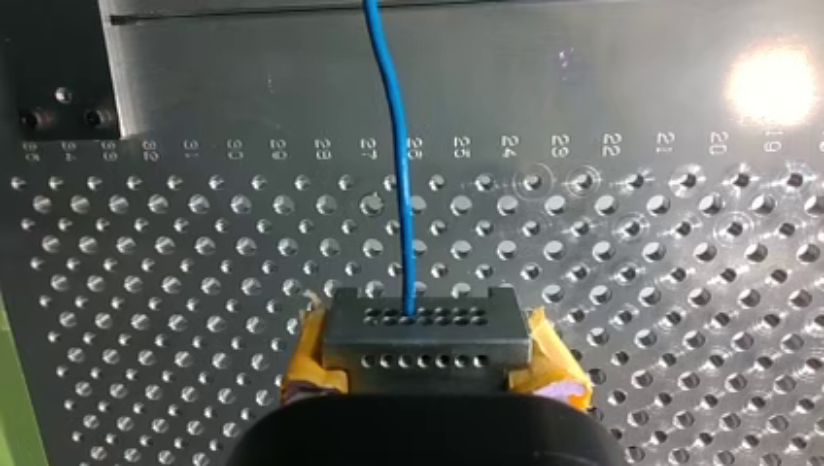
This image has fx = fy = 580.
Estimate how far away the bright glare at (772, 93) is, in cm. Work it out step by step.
Physical span ≈ 2.9 cm
Edge pixels: (772, 45), (772, 125)
Span in pixels = 125 - 45 = 80 px
Distance = focal length * physical span / span in pixels = 580 * 2.9 / 80 = 21.0 cm
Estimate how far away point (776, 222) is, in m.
0.236
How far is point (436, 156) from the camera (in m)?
0.247
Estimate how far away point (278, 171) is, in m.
0.259
